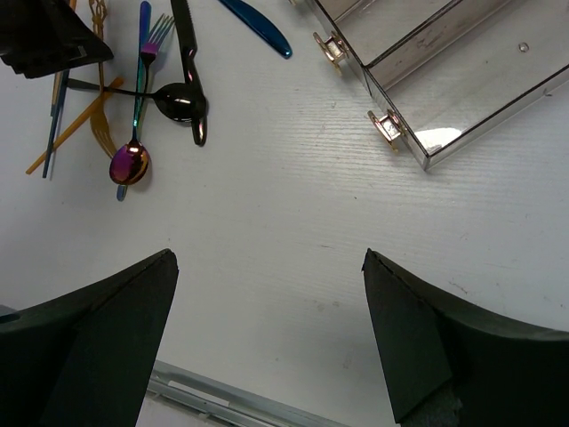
distance camera point [383, 377]
11.8 in
Estimate the camera's range to point [268, 220].
13.3 in
For this image, determine the depth of point [389, 140].
10.2 in
What's the depth to point [316, 207]?
12.6 in
how far away is point [272, 69] from the camera in this shot
13.2 in
Tell me the distance from the viewpoint to point [184, 163].
14.6 in
